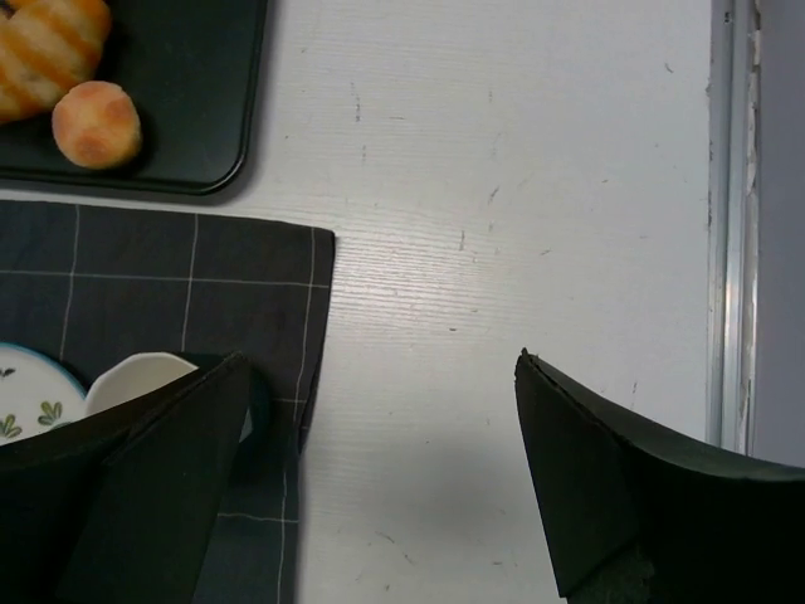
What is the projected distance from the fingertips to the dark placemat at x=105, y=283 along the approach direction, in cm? 17.6 cm.
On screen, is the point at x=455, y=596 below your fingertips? Yep.
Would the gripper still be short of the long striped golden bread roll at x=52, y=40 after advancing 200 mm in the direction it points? Yep.
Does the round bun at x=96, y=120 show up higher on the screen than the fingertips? Yep.
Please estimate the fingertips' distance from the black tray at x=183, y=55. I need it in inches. 14.9 in.
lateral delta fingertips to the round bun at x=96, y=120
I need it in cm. Left by 22.3 cm.
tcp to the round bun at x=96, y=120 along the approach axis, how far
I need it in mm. 254 mm.
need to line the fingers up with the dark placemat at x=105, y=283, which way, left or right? Left.
